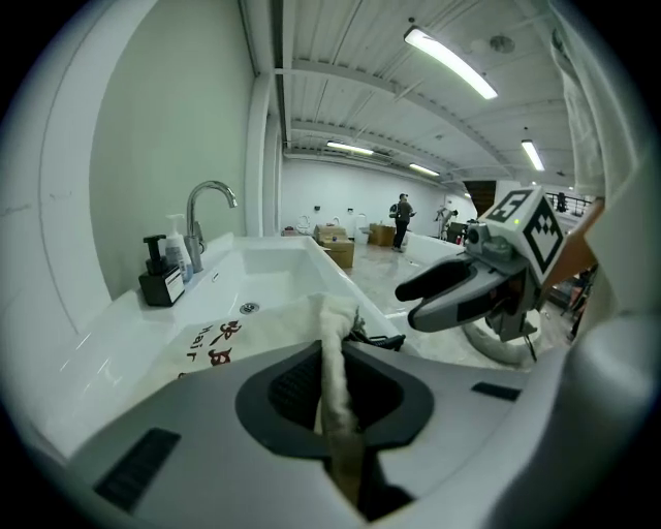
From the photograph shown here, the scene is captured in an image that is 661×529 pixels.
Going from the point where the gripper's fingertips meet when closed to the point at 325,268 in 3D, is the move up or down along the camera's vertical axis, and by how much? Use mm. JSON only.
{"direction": "up", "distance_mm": 43}

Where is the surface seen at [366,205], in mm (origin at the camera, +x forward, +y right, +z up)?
(4701, 1150, 1904)

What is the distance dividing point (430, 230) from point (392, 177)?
2.347 meters

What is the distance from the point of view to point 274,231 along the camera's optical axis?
267.3 centimetres

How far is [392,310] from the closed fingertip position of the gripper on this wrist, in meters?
1.793

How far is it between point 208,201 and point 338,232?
242.2cm

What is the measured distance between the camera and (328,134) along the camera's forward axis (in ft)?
9.692

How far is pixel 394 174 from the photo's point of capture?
14.829 feet

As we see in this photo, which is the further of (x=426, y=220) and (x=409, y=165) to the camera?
(x=426, y=220)

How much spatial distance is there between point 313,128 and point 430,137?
8.734 feet

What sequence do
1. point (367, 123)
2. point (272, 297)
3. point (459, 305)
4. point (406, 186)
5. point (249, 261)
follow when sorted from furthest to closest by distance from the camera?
point (406, 186) > point (367, 123) > point (249, 261) > point (272, 297) > point (459, 305)

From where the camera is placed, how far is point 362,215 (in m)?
4.790

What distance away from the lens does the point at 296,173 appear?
13.416ft

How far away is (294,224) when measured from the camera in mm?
4537

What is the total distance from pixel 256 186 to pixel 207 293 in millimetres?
1537

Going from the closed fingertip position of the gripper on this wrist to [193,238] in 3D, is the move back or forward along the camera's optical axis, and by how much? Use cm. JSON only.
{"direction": "forward", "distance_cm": 25.6}

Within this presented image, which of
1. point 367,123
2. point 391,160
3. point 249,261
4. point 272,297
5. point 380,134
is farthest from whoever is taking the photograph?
point 391,160

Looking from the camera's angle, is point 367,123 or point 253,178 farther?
point 367,123

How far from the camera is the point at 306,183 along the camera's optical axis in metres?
4.230

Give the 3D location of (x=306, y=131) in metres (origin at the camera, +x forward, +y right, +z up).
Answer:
(2.800, -0.518, 2.936)

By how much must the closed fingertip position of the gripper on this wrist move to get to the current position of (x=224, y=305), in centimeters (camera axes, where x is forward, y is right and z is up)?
(33.0, -34.7, -7.7)

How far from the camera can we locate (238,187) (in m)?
1.268

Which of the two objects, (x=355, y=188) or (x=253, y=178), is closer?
(x=253, y=178)

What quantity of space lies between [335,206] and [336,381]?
4.872m

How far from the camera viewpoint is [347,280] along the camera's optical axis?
40.8 cm

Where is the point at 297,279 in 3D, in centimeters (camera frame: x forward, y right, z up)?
(67.2, -13.9, -6.3)

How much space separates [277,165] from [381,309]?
3329mm
